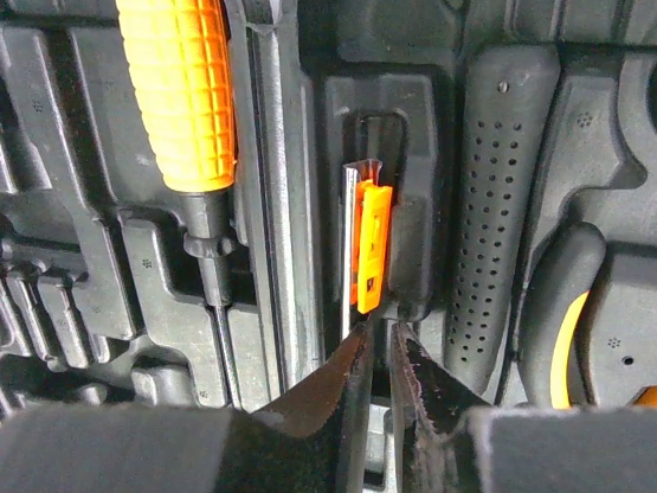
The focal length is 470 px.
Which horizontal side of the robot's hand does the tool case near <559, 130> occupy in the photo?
right
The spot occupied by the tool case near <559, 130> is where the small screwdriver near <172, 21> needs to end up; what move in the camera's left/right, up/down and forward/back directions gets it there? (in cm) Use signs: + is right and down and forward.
(9.4, 2.6, 0.1)
